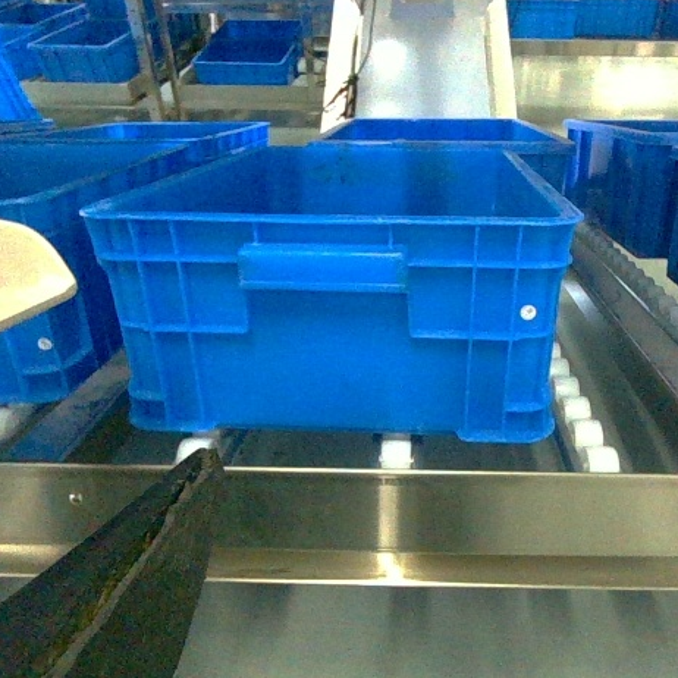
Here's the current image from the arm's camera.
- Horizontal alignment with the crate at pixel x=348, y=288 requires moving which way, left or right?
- Left
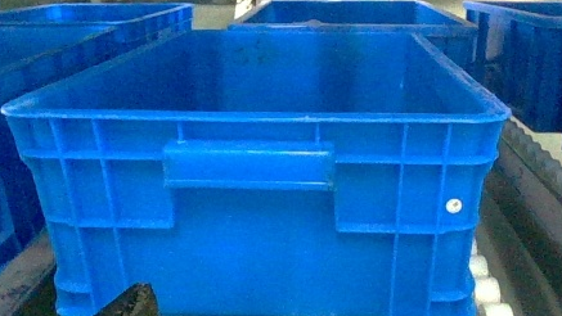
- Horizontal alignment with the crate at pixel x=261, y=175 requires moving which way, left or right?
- Left
